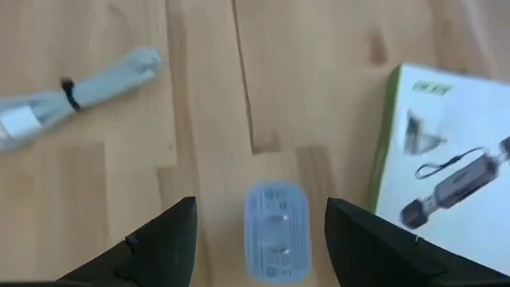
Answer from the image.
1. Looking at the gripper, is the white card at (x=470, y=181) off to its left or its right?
Right
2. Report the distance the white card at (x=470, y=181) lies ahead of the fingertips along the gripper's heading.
About 2.2 in
